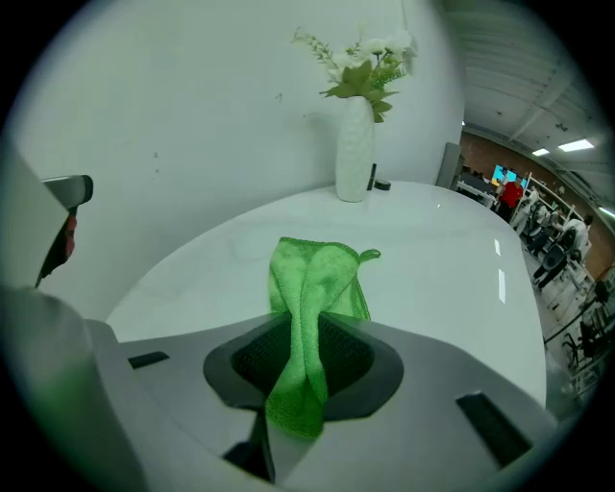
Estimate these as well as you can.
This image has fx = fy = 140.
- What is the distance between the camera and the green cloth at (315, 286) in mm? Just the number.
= 110
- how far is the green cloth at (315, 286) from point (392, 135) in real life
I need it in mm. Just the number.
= 630
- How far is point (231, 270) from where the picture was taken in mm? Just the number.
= 158
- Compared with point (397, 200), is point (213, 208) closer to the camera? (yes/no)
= Yes
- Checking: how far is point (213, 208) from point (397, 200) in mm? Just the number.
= 426
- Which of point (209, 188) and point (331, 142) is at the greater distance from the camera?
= point (331, 142)
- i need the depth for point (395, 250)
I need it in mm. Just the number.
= 184
